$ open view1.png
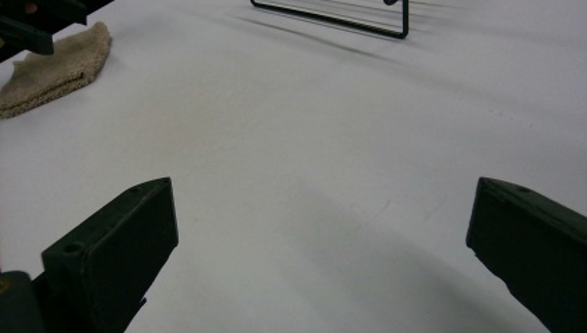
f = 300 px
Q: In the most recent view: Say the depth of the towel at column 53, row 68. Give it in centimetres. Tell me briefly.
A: Its depth is about 37 centimetres.
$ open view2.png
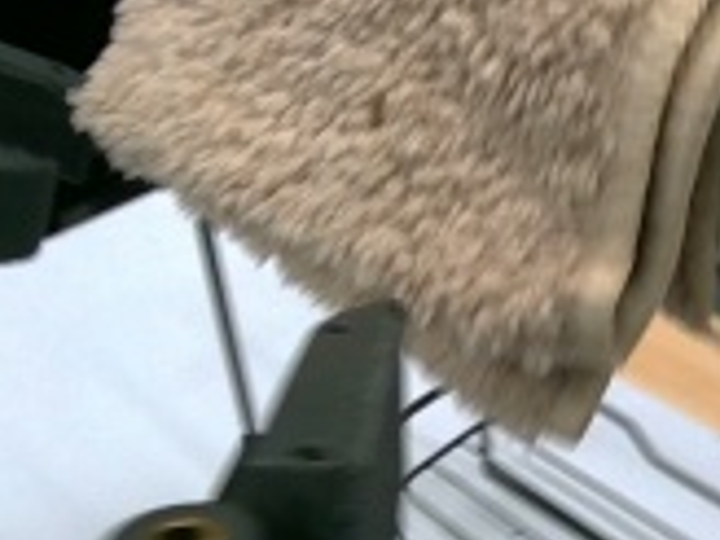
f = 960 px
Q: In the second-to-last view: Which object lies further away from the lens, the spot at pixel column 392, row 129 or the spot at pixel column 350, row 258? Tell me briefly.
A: The spot at pixel column 392, row 129 is further.
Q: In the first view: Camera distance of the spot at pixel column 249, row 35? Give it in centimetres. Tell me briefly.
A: Looks like 30 centimetres.
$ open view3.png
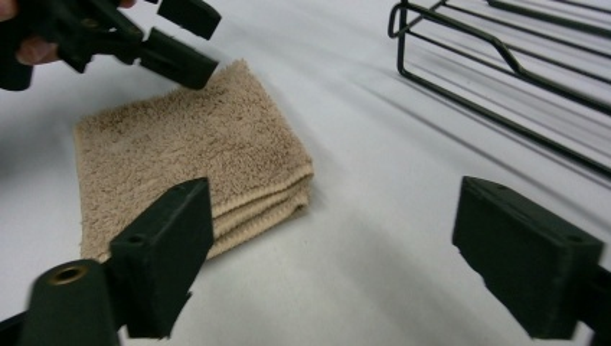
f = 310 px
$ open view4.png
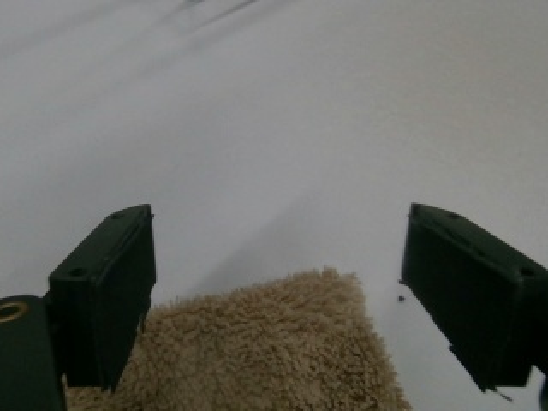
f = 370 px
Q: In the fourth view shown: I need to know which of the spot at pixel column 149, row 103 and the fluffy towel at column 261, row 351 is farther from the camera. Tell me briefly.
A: The spot at pixel column 149, row 103 is the more distant one.
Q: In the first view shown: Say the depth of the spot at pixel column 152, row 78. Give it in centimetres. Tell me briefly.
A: Approximately 30 centimetres.
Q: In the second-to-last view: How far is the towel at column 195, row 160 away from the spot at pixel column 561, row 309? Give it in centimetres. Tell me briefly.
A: That's roughly 17 centimetres.
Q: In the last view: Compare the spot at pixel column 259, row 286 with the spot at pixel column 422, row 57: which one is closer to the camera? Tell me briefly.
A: That would be the spot at pixel column 259, row 286.
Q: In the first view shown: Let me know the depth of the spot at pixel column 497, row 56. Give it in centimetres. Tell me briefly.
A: About 19 centimetres.
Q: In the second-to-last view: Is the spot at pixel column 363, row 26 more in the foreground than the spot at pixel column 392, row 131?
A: no
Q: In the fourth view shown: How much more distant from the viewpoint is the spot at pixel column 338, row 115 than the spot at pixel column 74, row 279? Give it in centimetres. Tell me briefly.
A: I'd say 14 centimetres.
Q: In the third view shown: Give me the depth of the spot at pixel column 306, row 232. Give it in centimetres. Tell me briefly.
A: It's roughly 16 centimetres from the lens.
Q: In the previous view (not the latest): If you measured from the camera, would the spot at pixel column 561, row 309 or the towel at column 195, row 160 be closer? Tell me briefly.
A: The spot at pixel column 561, row 309 is the nearer one.
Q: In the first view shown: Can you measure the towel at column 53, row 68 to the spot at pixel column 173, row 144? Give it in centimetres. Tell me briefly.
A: Looks like 28 centimetres.
